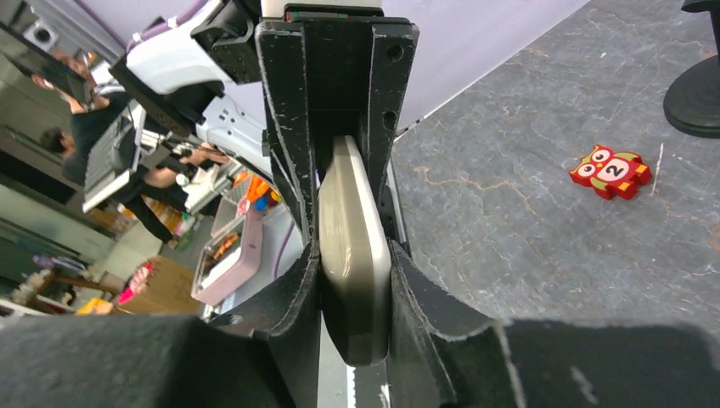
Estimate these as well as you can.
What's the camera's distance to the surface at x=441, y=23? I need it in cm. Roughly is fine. 70 cm
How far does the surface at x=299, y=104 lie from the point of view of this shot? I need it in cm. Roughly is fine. 18 cm
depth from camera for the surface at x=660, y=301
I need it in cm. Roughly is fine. 33 cm
